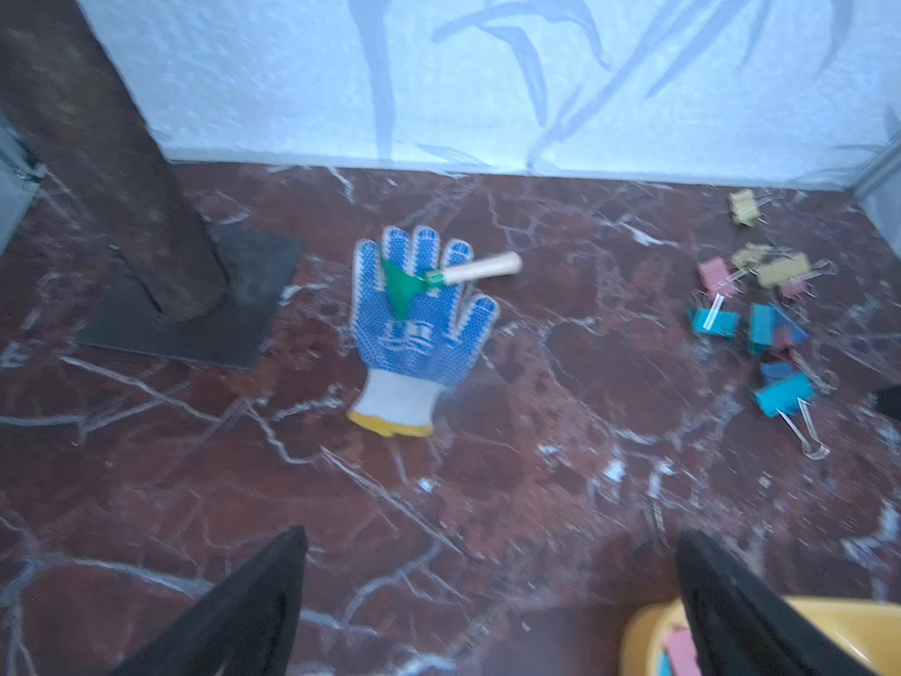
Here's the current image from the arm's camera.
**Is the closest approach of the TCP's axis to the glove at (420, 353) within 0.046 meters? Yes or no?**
no

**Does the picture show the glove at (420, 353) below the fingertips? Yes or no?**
No.

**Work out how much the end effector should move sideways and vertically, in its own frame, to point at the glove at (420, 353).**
Shift 0.064 meters left and 0.090 meters down.

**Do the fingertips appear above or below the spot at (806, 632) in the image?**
The fingertips appear above the spot at (806, 632) in the image.

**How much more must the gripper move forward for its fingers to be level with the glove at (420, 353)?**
It's 0.254 meters.

